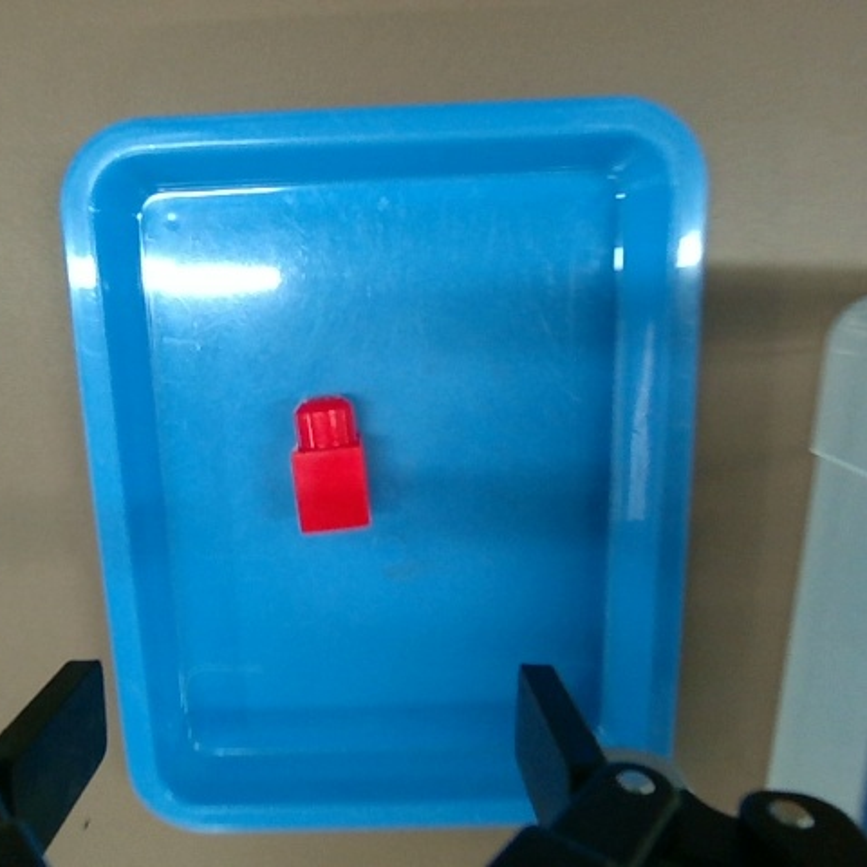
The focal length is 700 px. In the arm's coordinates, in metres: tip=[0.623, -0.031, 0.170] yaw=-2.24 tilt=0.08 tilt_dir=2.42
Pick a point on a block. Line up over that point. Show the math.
Block: at (329, 466)
Where the gripper would land: (332, 526)
Gap right in the picture ≈ 0.000 m
Gap up in the picture ≈ 0.026 m
Picture right, in the arm's axes = (cos(yaw), sin(yaw)) = (cos(-2.24), sin(-2.24)) = (-0.620, -0.784)
Picture up, in the arm's axes = (-sin(yaw), cos(yaw)) = (0.784, -0.620)
Move = gap right × picture right + gap up × picture up = 0.000 × (-0.620, -0.784) + 0.026 × (0.784, -0.620) = (0.020, -0.016) m
New position = tip + move = (0.623, -0.031) + (0.020, -0.016) = (0.643, -0.047) m
Length of the move = √(0.020² + (-0.016)²) = 0.026 m
Already lined up (within 0.02 m)? 0.026 ≥ 0.02, so no
